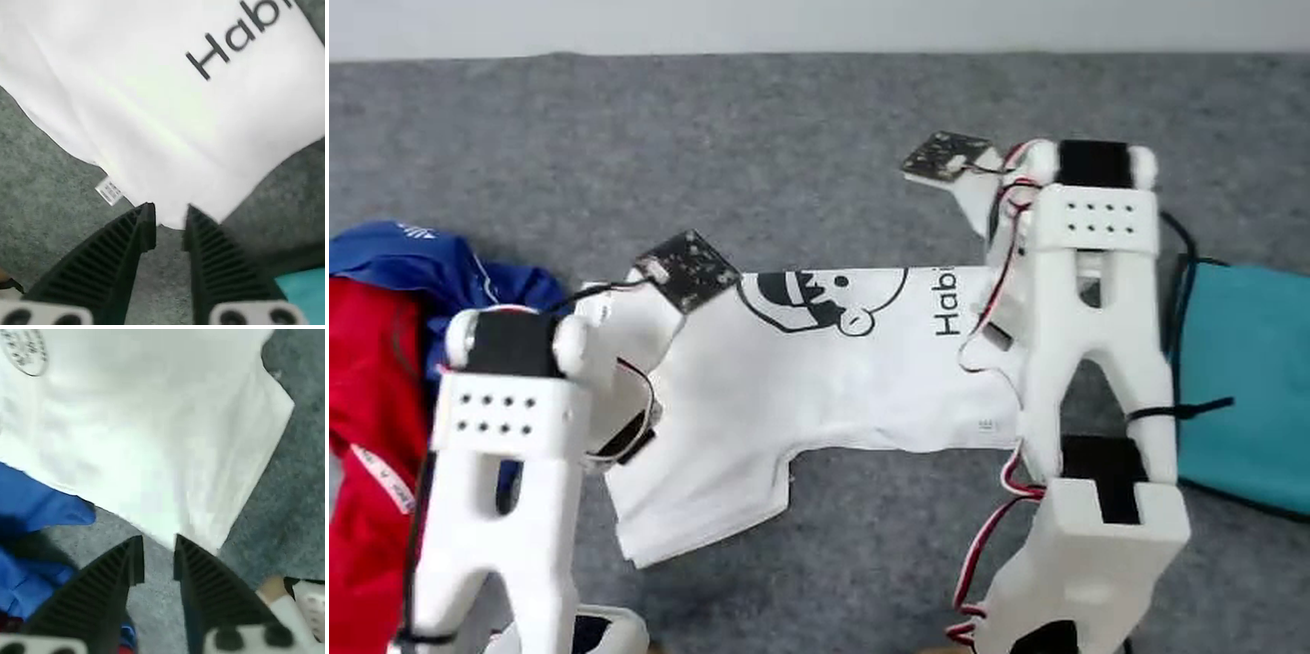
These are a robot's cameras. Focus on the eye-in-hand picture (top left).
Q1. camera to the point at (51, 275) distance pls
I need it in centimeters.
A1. The depth is 8.9cm.

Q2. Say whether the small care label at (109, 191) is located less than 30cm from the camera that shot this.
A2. Yes.

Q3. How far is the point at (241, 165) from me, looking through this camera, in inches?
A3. Around 7.8in.

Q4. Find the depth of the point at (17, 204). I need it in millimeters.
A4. Roughly 226mm from the viewpoint.

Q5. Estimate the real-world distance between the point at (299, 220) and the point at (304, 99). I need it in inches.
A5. roughly 3.5in

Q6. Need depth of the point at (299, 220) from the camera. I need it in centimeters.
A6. I'd estimate 21.4cm.

